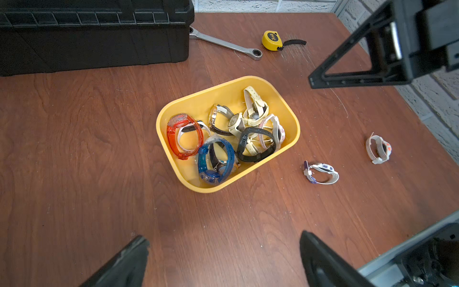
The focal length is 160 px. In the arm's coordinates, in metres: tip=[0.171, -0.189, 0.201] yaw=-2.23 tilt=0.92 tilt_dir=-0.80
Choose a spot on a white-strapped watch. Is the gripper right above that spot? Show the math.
White-strapped watch: pixel (322, 168)
Spot straight below the gripper: (205, 230)
Gap right in the image ≈ 0.235 m
Gap up in the image ≈ 0.108 m
Image right, in the arm's axes = (cos(yaw), sin(yaw)) = (cos(-2.23), sin(-2.23)) = (-0.612, -0.790)
Image up, in the arm's axes = (-sin(yaw), cos(yaw)) = (0.790, -0.612)
Move = gap right * image right + gap up * image up = 0.235 * (-0.612, -0.790) + 0.108 * (0.790, -0.612) = (-0.058, -0.252) m
Goal = tip + move = (0.171, -0.189) + (-0.058, -0.252) = (0.113, -0.441) m
Length of the move = sqrt((-0.058)^2 + (-0.252)^2) = 0.259 m
Lined up (within 0.02 m)? 0.259 >= 0.02, so no
